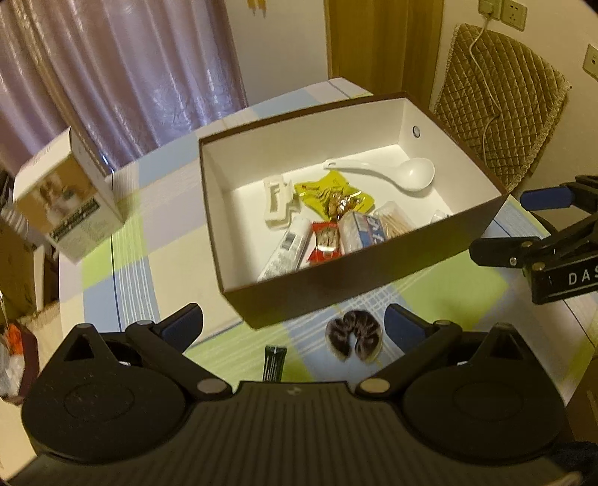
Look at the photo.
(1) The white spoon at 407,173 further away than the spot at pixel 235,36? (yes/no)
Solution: No.
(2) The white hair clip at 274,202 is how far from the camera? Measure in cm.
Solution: Maybe 40.4 centimeters.
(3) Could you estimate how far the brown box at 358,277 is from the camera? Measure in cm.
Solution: I'd estimate 28.6 centimeters.
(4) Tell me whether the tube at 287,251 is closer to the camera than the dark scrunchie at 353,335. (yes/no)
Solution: No.
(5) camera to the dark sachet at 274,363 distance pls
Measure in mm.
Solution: Depth: 294 millimeters.
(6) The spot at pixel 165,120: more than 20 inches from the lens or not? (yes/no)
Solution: Yes.
